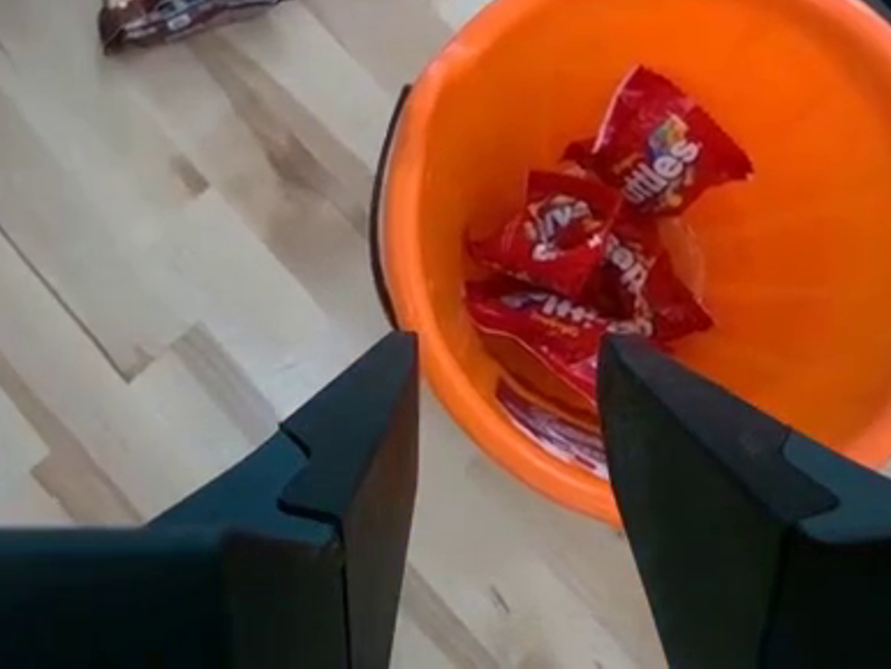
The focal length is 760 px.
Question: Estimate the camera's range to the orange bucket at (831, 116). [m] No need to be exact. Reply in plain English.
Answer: 0.24 meters, roughly.

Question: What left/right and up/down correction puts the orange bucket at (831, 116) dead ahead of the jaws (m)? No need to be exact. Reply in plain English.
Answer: Correction is 0.11 meters right and 0.01 meters up.

